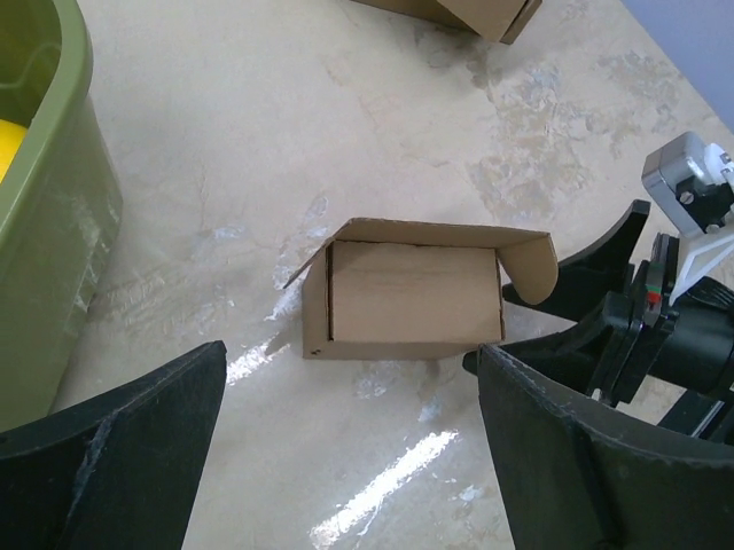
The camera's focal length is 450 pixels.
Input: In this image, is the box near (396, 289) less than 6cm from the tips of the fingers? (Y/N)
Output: N
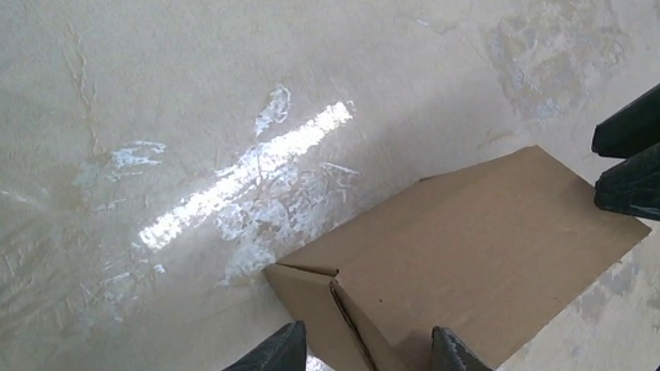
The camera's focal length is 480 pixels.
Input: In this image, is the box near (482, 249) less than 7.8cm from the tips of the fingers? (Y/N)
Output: Y
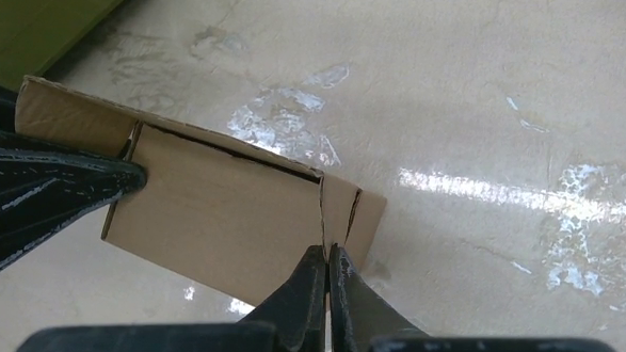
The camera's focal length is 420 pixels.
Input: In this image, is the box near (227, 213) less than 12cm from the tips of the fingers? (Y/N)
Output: Y
